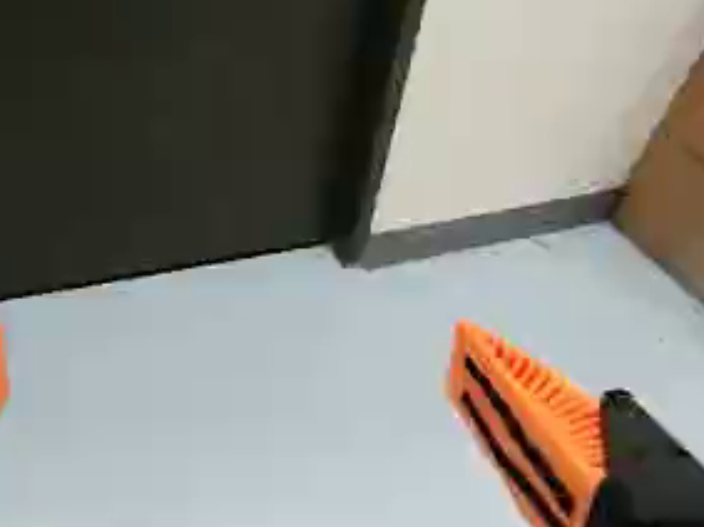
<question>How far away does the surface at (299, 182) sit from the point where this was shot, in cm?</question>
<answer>124.6 centimetres</answer>
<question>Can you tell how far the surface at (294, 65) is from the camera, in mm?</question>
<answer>1045 millimetres</answer>
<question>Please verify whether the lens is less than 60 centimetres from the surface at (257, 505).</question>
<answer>No</answer>
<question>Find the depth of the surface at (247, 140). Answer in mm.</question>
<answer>1113 millimetres</answer>
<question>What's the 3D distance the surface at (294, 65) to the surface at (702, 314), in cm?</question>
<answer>102.4 centimetres</answer>
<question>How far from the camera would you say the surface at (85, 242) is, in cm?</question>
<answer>111.5 centimetres</answer>
